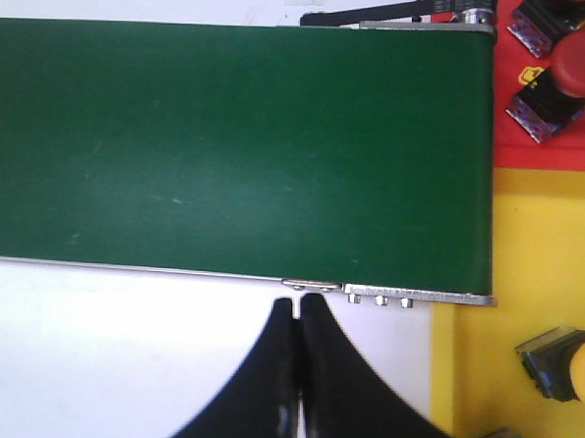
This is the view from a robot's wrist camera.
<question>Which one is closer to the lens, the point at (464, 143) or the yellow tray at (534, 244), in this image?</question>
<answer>point at (464, 143)</answer>
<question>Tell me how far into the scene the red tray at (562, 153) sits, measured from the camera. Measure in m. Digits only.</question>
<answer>0.298</answer>
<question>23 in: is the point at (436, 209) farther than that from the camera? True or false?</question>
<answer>False.</answer>
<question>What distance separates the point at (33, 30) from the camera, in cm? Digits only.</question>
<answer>29.8</answer>
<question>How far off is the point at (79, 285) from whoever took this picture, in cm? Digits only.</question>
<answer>34.4</answer>
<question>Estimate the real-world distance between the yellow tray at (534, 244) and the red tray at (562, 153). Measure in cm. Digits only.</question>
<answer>6.1</answer>
